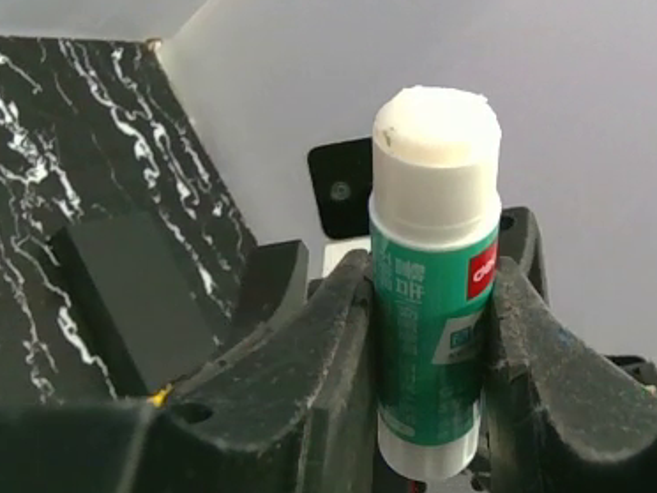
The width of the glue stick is 0.7 inches.
